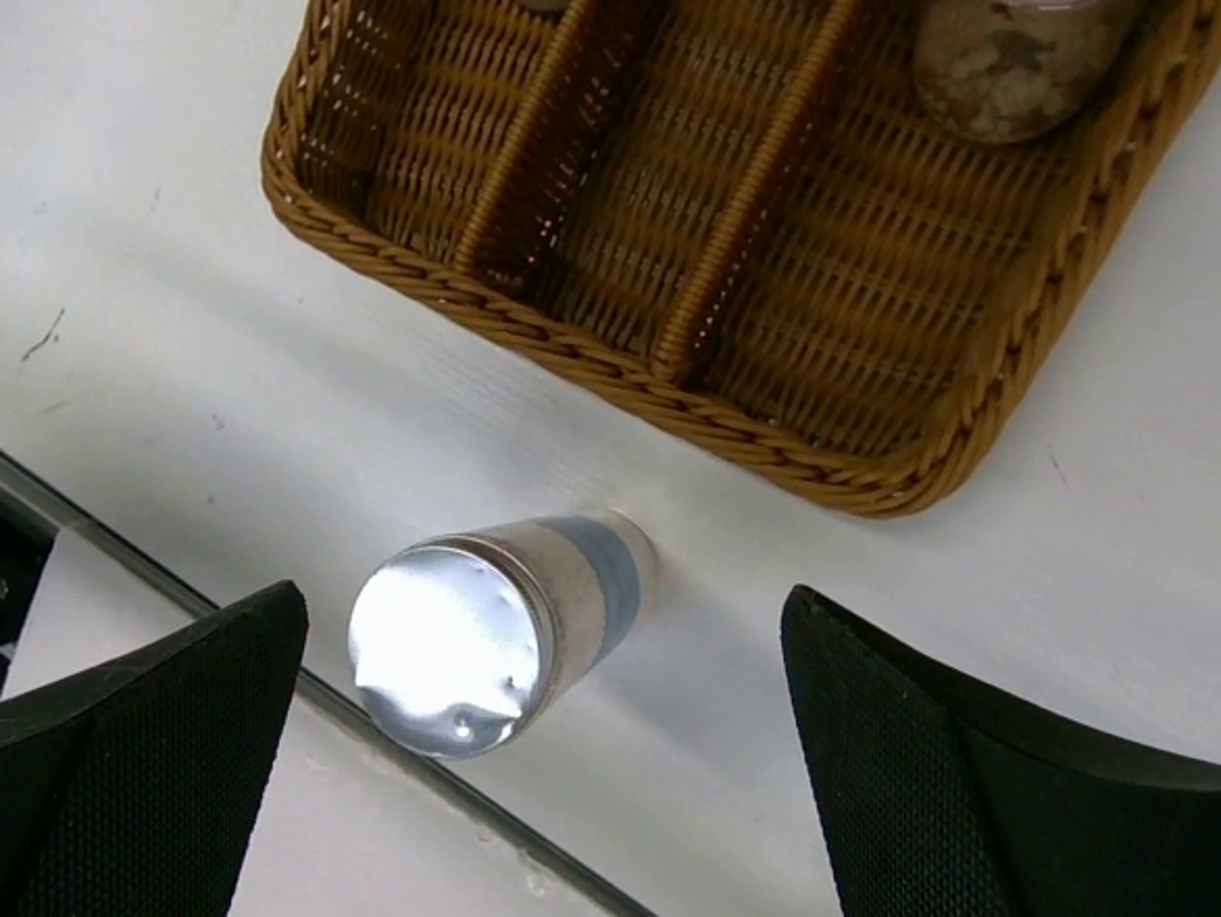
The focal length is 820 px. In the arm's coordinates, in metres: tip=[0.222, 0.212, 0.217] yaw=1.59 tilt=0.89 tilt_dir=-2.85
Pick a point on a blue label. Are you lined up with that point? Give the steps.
Blue label: at (599, 542)
Where the gripper would land if it went straight down: (715, 531)
Offset right in the image ≈ -0.031 m
Offset up in the image ≈ 0.000 m
Image right, in the arm's axes = (cos(yaw), sin(yaw)) = (cos(1.59), sin(1.59)) = (-0.019, 1.000)
Image up, in the arm's axes = (-sin(yaw), cos(yaw)) = (-1.000, -0.019)
Move = offset right · image right + offset up · image up = -0.031 · (-0.019, 1.000) + 0.000 · (-1.000, -0.019) = (0.001, -0.031) m
Goal = tip + move = (0.222, 0.212) + (0.001, -0.031) = (0.223, 0.181) m
Length of the move = √(0.001² + (-0.031)²) = 0.031 m
Lined up (within 0.02 m)? 0.031 ≥ 0.02, so no
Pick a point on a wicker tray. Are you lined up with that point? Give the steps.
Wicker tray: at (694, 203)
Where the gripper would land if it went straight down: (715, 531)
Offset right in the image ≈ -0.006 m
Offset up in the image ≈ 0.132 m
Image right, in the arm's axes = (cos(yaw), sin(yaw)) = (cos(1.59), sin(1.59)) = (-0.019, 1.000)
Image up, in the arm's axes = (-sin(yaw), cos(yaw)) = (-1.000, -0.019)
Move = offset right · image right + offset up · image up = -0.006 · (-0.019, 1.000) + 0.132 · (-1.000, -0.019) = (-0.132, -0.009) m
Goal = tip + move = (0.222, 0.212) + (-0.132, -0.009) = (0.090, 0.203) m
Length of the move = √((-0.132)² + (-0.009)²) = 0.132 m
Lined up (within 0.02 m)? 0.132 ≥ 0.02, so no
